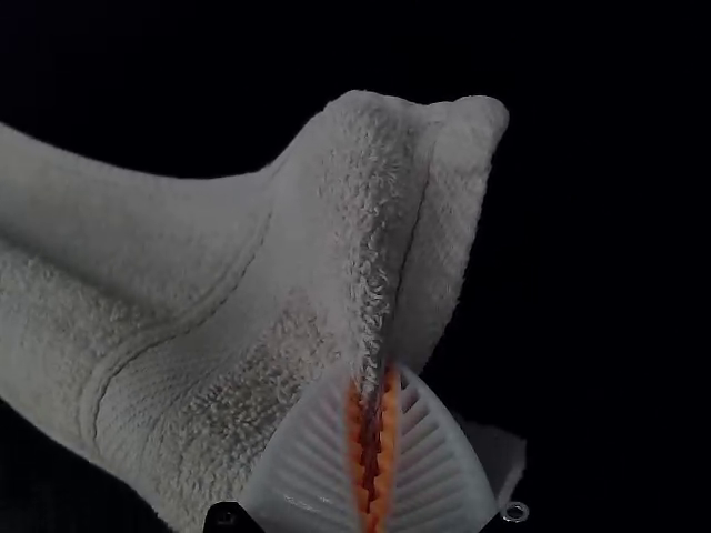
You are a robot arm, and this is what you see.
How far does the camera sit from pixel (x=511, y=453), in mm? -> 167 mm.
